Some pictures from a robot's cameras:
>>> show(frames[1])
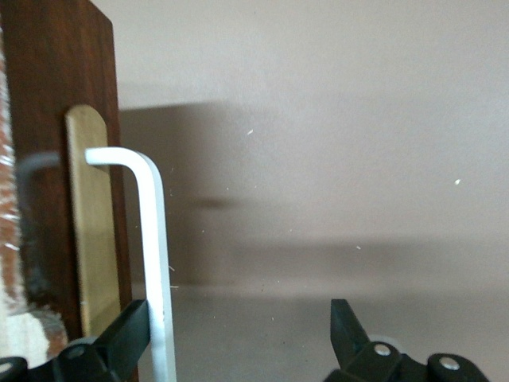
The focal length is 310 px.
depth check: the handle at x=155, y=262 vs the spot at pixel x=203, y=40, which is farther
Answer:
the spot at pixel x=203, y=40
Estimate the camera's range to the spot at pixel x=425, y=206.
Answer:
27 centimeters
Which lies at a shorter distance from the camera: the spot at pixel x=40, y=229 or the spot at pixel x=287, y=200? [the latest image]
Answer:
the spot at pixel x=40, y=229
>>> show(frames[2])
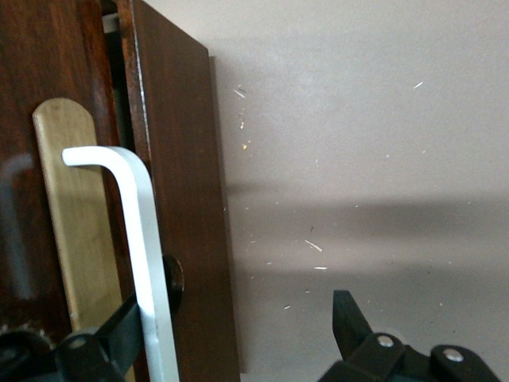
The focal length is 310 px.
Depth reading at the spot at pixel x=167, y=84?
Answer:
19 centimeters
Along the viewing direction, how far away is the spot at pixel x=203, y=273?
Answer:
22 centimeters
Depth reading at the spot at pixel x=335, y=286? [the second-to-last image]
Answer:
28 centimeters
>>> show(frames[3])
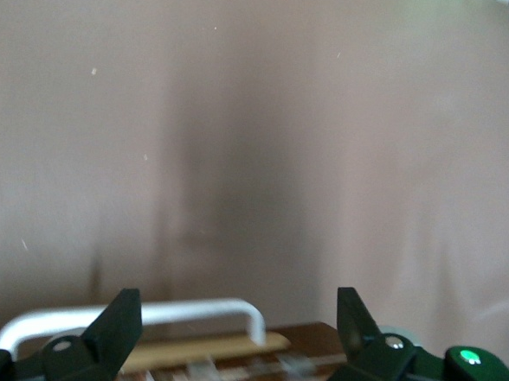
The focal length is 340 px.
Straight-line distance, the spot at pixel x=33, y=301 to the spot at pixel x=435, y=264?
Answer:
52 centimeters
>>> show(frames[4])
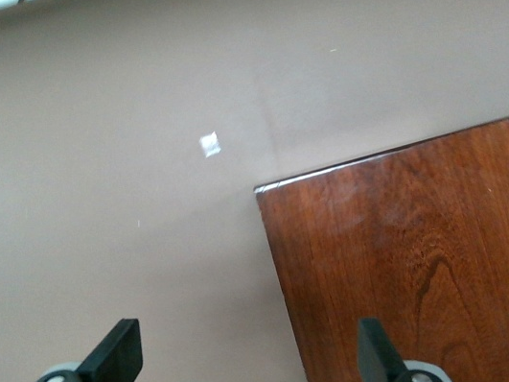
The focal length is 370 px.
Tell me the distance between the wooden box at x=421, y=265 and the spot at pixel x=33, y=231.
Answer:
57 centimeters
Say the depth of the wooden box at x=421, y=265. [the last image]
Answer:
36 centimeters
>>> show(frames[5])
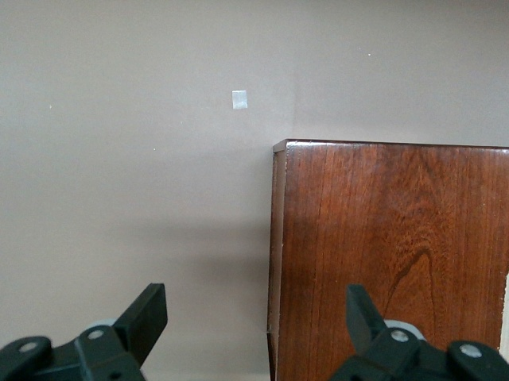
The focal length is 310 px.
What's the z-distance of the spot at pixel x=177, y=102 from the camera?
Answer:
52 centimeters
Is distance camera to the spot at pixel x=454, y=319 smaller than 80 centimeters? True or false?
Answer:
true
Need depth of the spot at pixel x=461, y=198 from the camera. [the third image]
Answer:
53 centimeters
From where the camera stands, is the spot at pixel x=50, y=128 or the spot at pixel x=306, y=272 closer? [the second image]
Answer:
the spot at pixel x=50, y=128
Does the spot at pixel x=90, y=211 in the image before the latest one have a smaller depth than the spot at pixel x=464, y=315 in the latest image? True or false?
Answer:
false
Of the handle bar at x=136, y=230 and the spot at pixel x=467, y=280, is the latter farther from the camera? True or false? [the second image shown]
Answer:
true
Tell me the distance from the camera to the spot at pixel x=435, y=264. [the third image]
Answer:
51 centimeters
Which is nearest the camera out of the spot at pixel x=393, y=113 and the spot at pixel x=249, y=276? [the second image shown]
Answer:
the spot at pixel x=393, y=113
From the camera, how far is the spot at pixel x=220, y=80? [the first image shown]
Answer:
29 centimeters
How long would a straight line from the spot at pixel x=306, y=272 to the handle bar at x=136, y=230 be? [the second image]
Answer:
18 centimeters
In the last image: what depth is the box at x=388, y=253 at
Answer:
34 centimeters
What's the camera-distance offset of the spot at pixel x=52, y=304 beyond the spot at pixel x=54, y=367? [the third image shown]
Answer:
23 centimeters
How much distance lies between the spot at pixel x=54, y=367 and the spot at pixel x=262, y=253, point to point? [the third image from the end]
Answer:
32 centimeters
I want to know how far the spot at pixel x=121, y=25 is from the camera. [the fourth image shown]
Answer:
58 centimeters
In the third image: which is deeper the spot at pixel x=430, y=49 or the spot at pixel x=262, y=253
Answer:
the spot at pixel x=430, y=49
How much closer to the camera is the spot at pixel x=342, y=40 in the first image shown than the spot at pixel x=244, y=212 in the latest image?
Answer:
27 centimeters
